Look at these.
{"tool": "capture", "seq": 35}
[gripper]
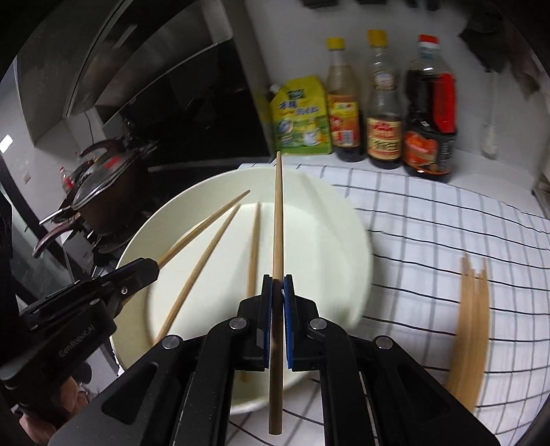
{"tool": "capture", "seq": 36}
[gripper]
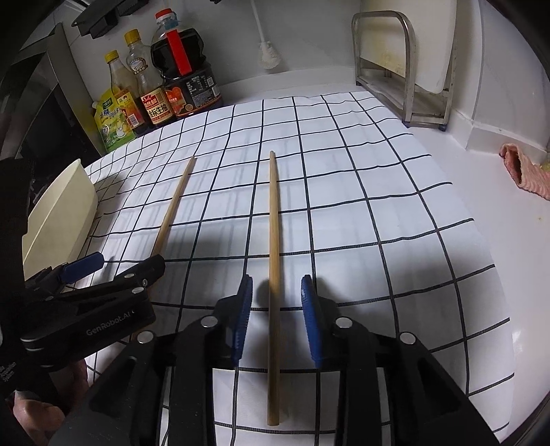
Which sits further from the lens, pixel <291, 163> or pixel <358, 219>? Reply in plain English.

Of pixel <358, 219> and pixel <291, 163>, the more distant from the viewpoint is pixel <291, 163>.

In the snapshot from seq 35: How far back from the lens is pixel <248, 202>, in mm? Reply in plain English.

Pixel <248, 202> is at a depth of 312 mm.

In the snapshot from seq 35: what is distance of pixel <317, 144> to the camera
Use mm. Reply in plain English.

The distance from the camera to pixel <317, 144> is 411 mm.

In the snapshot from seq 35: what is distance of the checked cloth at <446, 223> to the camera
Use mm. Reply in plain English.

The camera depth at the checked cloth at <446, 223> is 227 mm.

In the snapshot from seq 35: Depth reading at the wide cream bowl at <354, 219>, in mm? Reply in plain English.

By my estimate, the wide cream bowl at <354, 219> is 176 mm from the camera.

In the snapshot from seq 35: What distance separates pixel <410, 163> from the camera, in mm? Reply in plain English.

The depth of pixel <410, 163> is 296 mm.

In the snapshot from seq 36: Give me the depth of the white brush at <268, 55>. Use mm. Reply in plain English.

The white brush at <268, 55> is at a depth of 301 mm.

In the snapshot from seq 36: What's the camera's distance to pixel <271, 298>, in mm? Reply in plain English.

The z-distance from the camera to pixel <271, 298> is 126 mm.

